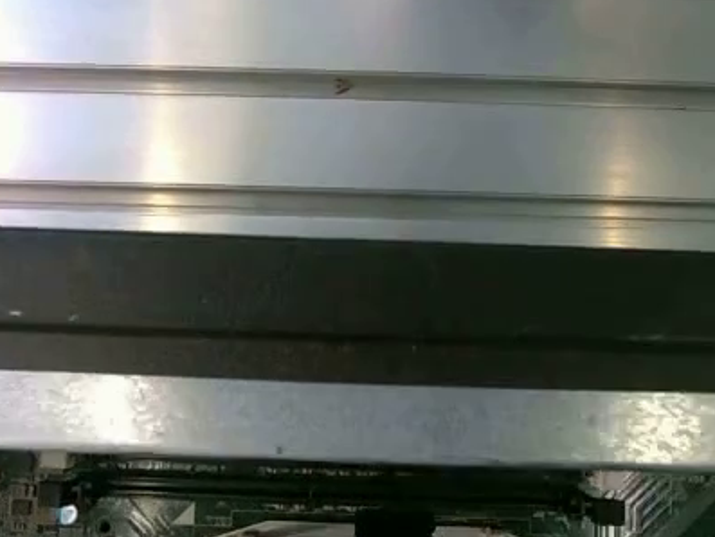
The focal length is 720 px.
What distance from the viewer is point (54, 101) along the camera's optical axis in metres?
0.24

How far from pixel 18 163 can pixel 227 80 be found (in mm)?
75

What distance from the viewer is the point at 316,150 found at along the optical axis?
0.24m

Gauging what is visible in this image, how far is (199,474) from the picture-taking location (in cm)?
19.9

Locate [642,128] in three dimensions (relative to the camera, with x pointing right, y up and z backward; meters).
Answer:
(0.096, 0.047, -0.241)

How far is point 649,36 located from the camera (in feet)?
0.80

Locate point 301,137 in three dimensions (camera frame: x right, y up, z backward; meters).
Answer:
(-0.019, 0.044, -0.240)

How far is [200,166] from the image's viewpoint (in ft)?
0.78

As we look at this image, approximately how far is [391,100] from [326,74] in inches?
0.93

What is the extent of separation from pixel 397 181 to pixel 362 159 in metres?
0.01

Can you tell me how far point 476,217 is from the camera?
23.9 cm

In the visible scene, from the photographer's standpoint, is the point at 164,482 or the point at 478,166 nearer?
the point at 164,482

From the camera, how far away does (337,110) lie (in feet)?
0.79

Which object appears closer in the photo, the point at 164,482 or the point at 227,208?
the point at 164,482

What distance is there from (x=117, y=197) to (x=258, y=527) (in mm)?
116

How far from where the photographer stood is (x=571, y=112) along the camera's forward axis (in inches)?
9.53

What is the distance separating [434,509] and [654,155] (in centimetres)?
13.7

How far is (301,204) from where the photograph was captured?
23.9 centimetres

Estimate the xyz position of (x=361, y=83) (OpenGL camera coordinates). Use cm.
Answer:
(0.1, 6.3, -24.3)

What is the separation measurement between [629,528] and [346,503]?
8.1 cm

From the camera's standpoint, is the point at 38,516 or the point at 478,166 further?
the point at 478,166
